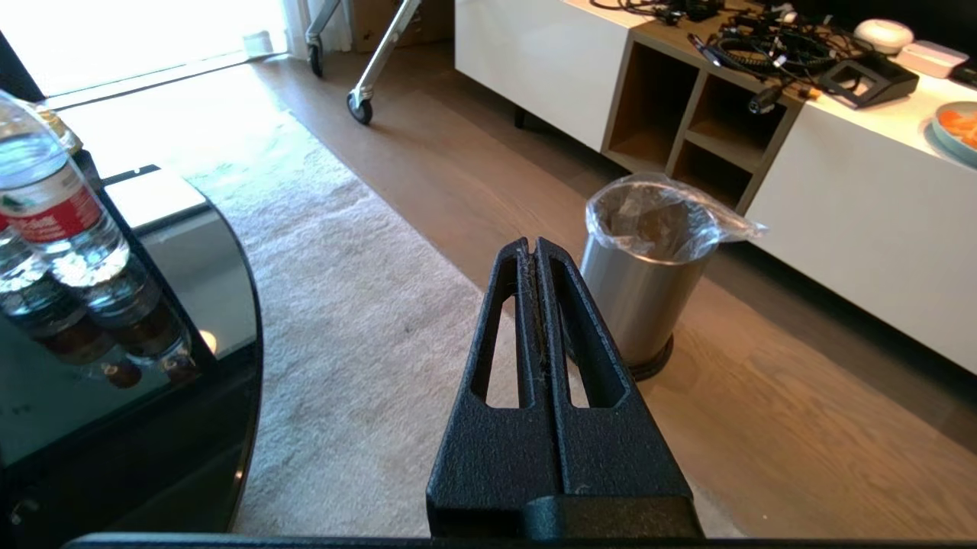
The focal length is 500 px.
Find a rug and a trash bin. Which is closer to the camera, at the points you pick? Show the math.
Rug: pixel (371, 303), depth ≈ 103.5 cm
Trash bin: pixel (659, 226), depth ≈ 84.6 cm
Comparison: 84.6 < 103.5
Closer to the camera: trash bin
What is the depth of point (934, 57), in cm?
92.2
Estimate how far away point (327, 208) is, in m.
1.239
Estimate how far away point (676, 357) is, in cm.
97.6
